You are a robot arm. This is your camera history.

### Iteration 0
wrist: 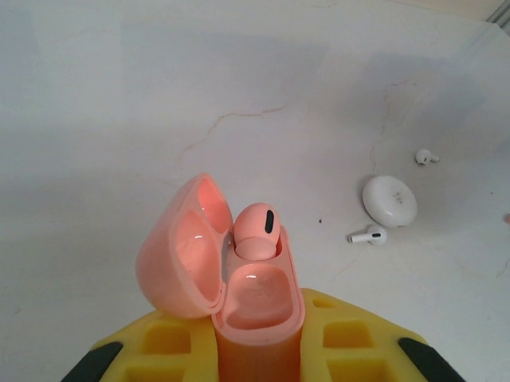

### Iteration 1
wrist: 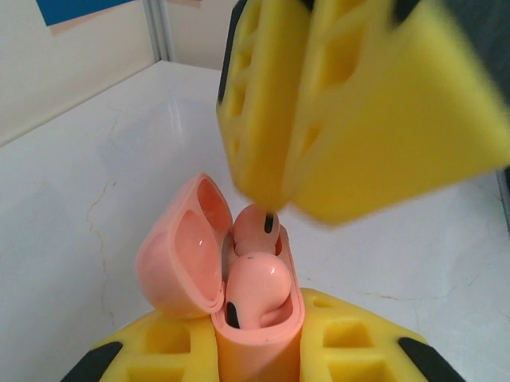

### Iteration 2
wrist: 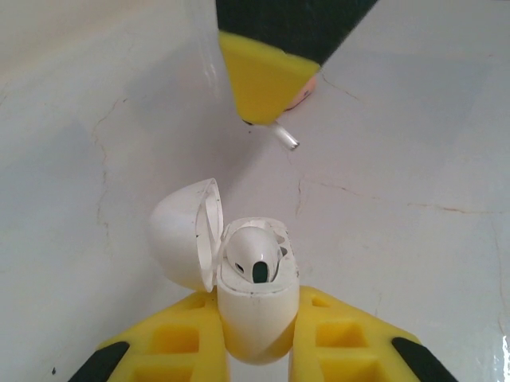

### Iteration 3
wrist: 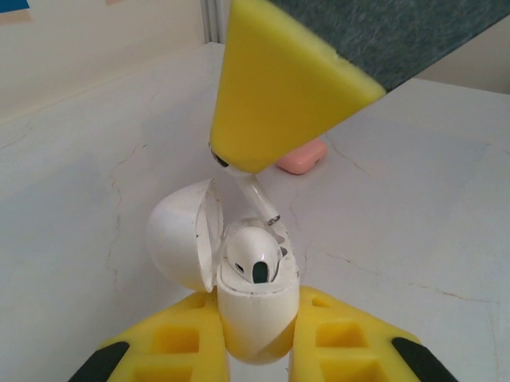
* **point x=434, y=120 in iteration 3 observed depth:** 43.1 centimeters.
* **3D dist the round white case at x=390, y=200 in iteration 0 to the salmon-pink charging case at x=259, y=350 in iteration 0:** 23.0 centimeters.
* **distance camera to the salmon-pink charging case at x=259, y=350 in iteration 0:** 6.4 centimeters.
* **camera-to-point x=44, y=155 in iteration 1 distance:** 47.1 centimeters.
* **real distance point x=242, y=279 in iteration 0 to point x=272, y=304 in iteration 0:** 1.0 centimeters.
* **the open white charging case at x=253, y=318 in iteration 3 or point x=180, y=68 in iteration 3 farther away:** Point x=180, y=68 in iteration 3.
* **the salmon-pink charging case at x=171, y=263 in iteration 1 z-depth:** 5.8 centimeters.
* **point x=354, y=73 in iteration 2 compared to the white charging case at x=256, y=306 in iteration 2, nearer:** The white charging case at x=256, y=306 in iteration 2.
